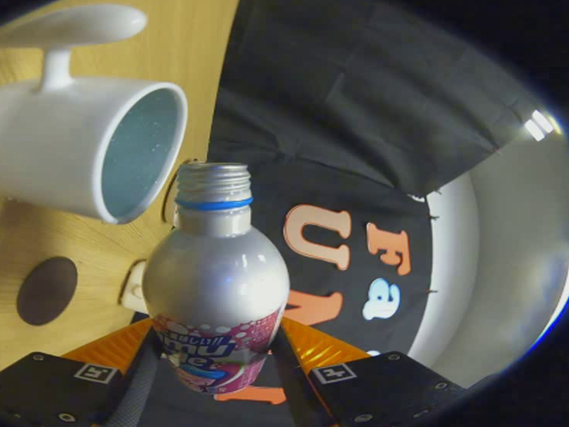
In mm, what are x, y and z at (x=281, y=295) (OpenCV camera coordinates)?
(0, 39, 101)

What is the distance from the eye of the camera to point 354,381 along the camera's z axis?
0.229 ft

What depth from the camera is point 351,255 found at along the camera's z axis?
0.934m

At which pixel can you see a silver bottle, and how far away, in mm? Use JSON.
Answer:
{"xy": [215, 282], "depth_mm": 83}

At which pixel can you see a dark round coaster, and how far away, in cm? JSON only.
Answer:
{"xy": [47, 291], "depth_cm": 14.4}

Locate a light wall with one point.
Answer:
(512, 251)

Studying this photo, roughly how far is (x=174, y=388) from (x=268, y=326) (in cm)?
78.7

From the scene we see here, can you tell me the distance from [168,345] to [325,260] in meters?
0.840

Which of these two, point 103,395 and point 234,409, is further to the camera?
point 234,409

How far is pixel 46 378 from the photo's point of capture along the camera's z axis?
0.117 ft

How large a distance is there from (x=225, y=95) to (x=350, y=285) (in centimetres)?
89.1

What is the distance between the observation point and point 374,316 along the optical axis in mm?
881

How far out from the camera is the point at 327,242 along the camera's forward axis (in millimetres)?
923

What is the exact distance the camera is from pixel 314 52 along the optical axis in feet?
2.057

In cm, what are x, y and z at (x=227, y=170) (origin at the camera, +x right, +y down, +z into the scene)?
(-2.0, -1.8, 8.7)

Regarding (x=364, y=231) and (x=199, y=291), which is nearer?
(x=199, y=291)

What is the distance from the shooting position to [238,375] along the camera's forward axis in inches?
4.22

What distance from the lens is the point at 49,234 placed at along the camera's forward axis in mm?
142

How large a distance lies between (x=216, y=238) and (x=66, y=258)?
0.205 metres

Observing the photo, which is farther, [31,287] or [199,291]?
[31,287]

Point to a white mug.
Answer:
(67,146)
